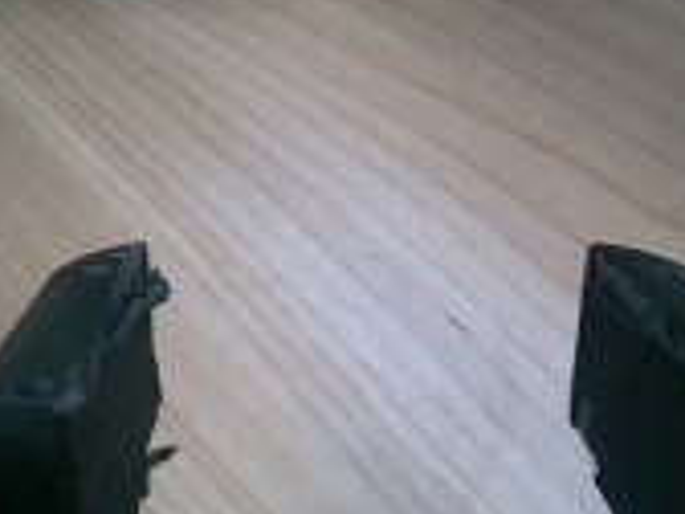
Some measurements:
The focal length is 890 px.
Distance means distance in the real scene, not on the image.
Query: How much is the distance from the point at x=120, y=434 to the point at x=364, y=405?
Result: Best guess: 0.101 meters.
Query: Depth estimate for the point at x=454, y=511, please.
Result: Estimated at 0.161 meters.
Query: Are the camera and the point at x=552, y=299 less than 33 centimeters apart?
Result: yep
